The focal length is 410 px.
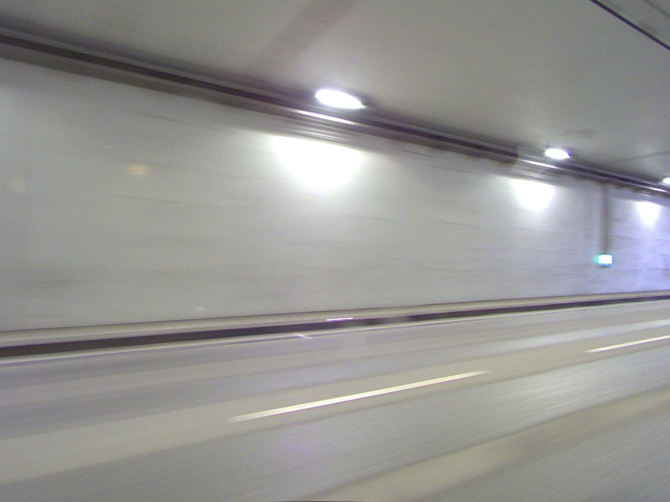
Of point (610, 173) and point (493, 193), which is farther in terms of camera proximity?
point (610, 173)

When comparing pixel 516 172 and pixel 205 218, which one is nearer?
pixel 205 218

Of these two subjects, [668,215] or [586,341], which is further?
[668,215]

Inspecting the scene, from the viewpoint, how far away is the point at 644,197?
19276 millimetres

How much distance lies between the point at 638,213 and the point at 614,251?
9.19 feet

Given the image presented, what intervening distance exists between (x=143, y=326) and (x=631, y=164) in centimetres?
1782

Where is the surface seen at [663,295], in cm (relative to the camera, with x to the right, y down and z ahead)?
(1295, 167, 1677)

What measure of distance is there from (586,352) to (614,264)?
43.4 feet

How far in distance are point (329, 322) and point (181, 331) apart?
120 inches

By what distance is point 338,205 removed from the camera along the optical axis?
1012cm

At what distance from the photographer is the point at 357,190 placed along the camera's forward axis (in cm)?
1047

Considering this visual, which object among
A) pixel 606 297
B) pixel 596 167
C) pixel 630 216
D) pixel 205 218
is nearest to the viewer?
pixel 205 218

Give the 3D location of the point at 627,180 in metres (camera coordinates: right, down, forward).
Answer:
(12.44, -2.89, 18.11)

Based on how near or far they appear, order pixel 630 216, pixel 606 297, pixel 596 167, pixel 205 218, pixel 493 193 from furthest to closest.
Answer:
pixel 630 216 → pixel 596 167 → pixel 606 297 → pixel 493 193 → pixel 205 218

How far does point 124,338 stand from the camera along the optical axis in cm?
705

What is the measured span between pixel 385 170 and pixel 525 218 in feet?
20.5

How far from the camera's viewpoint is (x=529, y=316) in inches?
426

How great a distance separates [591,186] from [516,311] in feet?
27.2

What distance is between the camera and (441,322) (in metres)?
9.71

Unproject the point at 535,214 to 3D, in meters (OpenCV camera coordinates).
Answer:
(6.96, -1.22, 14.63)

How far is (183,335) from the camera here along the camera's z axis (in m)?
7.18

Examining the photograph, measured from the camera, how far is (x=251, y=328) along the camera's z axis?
807 cm

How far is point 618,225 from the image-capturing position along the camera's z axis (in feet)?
58.6
